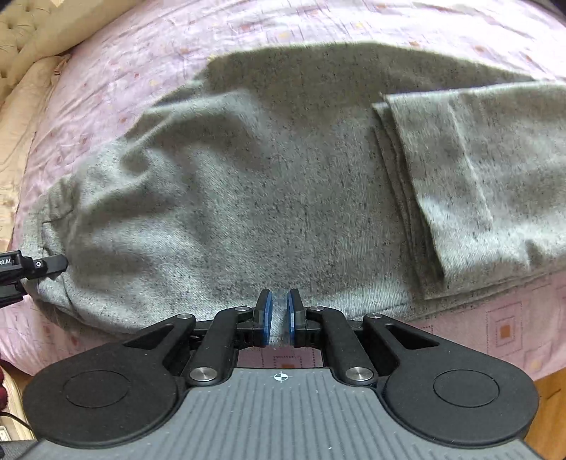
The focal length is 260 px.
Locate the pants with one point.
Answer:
(265, 176)

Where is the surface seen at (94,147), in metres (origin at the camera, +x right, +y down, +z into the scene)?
(-0.236, -0.113, 0.260)

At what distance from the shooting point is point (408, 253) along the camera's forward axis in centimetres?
14.7

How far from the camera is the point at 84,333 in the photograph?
0.209 m

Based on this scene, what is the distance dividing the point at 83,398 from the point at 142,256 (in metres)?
0.154

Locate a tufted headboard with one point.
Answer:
(13, 25)

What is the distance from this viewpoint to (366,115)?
0.165 meters

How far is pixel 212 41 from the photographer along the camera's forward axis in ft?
0.807

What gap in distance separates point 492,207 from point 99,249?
0.302 m

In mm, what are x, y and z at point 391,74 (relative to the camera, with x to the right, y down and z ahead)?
(86, -125, 162)

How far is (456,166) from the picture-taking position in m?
0.140

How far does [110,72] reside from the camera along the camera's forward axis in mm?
305

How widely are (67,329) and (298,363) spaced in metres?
0.269

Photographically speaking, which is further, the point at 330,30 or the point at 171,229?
the point at 330,30

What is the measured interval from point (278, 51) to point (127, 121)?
0.626ft

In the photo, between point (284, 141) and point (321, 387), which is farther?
point (284, 141)

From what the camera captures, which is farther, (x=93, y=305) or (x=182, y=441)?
(x=93, y=305)

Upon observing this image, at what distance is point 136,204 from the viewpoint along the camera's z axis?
18.6cm

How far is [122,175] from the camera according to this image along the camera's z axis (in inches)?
7.62

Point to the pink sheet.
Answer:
(506, 329)
